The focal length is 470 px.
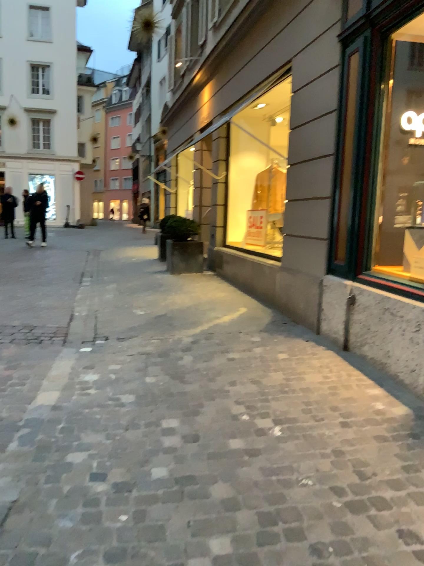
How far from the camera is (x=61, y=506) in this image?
1962 millimetres

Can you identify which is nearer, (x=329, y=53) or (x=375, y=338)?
(x=375, y=338)

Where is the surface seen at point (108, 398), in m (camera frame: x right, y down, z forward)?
(-0.68, 0.80, 3.09)

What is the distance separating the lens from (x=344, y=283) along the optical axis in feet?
13.8

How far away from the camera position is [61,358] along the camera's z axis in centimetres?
383

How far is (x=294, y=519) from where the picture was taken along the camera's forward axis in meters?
1.92

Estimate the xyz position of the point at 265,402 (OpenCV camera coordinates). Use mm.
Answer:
(352, 819, 3068)

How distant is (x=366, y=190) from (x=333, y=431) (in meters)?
2.29

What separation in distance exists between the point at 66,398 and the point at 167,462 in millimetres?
1035

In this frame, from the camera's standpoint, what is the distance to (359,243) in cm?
419

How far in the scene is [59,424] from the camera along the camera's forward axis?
2688 mm

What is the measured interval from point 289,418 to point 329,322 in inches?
71.1

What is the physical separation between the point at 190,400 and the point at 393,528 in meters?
1.50

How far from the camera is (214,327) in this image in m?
4.84

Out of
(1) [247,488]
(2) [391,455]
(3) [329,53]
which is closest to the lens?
(1) [247,488]

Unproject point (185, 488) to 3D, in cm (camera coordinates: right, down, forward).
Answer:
(-12, 95, 212)

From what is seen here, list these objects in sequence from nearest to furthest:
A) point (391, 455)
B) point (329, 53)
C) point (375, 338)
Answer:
1. point (391, 455)
2. point (375, 338)
3. point (329, 53)

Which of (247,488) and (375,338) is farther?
(375,338)

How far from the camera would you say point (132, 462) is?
233 centimetres

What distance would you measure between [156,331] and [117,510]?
2736 millimetres

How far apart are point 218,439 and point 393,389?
1408 millimetres

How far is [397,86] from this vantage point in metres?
3.91
